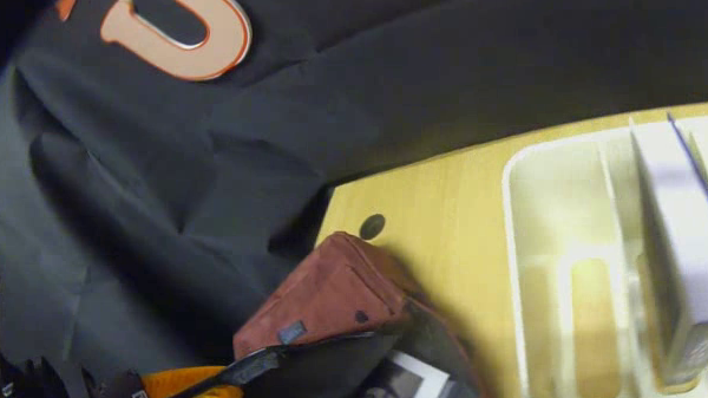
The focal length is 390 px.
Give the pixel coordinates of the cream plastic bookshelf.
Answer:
[556,311]

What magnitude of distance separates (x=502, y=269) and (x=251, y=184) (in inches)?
21.83

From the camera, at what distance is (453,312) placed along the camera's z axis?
45.0cm

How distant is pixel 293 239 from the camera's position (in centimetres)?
79.9

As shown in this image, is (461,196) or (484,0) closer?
(484,0)

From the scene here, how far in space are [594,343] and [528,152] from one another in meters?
0.234

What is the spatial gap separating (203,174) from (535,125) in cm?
64.6

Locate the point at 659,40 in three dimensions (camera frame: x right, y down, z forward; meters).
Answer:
(0.307, -0.233, 0.299)

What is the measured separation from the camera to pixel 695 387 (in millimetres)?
199

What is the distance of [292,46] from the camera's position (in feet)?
1.526

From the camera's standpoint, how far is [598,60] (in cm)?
36.7

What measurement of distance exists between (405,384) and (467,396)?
0.075 meters

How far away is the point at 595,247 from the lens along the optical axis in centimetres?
36.1

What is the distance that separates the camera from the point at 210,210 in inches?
30.35

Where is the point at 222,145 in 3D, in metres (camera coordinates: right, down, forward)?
(-0.279, -0.131, 0.753)

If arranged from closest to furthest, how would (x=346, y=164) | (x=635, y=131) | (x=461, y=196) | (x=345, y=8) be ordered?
1. (x=635, y=131)
2. (x=345, y=8)
3. (x=461, y=196)
4. (x=346, y=164)

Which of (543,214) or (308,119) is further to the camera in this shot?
(308,119)

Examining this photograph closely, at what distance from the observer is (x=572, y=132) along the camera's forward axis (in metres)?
0.518
